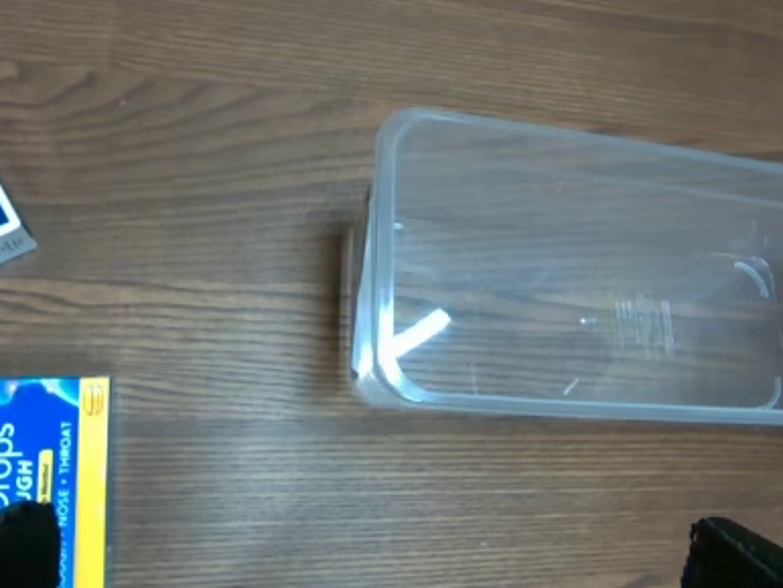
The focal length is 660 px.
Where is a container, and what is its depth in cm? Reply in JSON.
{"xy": [603, 276], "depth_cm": 41.3}
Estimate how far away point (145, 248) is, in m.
0.345
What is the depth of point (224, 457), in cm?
32.9
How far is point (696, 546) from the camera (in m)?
0.093
